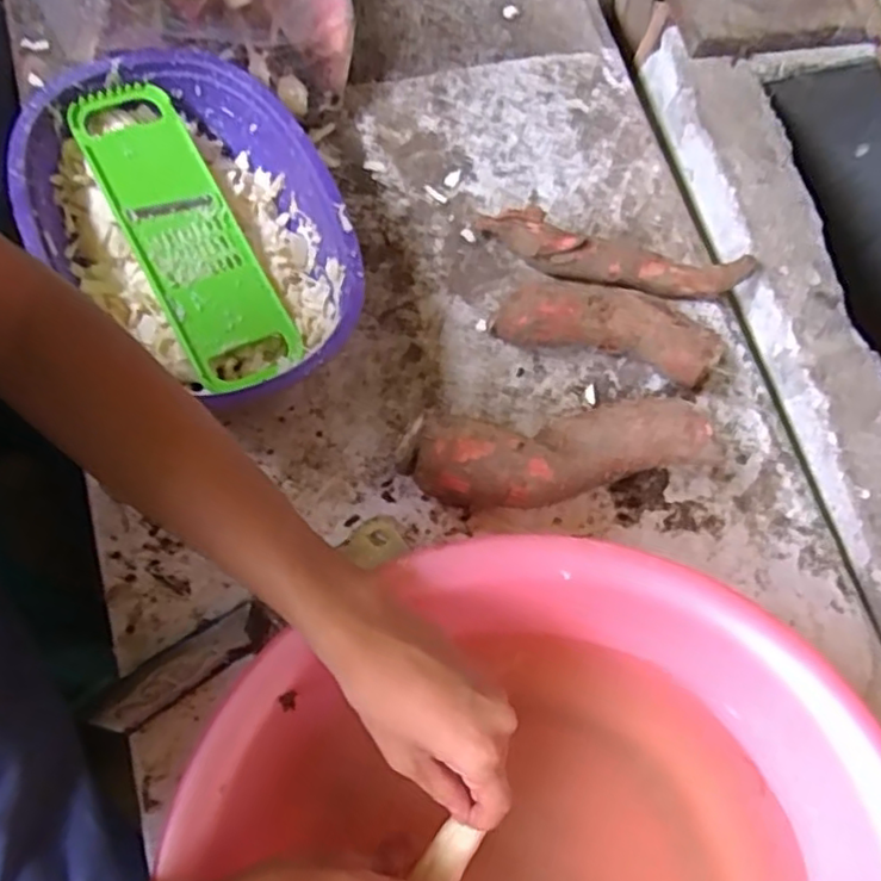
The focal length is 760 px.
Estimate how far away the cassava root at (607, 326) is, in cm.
59.4
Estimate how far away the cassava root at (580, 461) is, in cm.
55.1
